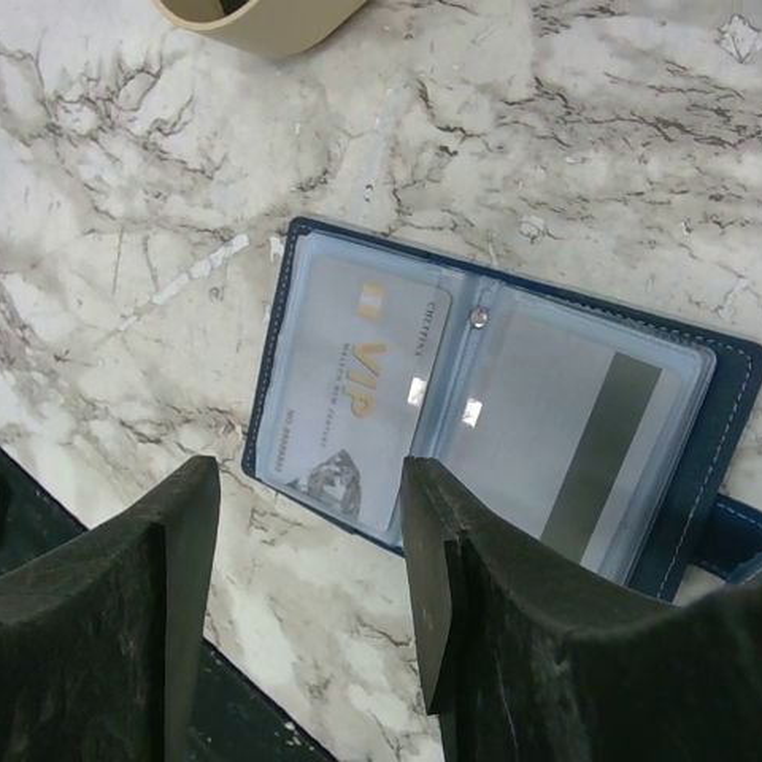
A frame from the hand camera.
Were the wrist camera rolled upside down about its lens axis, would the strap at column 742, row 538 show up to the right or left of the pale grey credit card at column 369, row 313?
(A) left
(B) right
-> (A) left
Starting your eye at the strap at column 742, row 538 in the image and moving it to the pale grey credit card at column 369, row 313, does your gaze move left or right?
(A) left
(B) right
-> (A) left
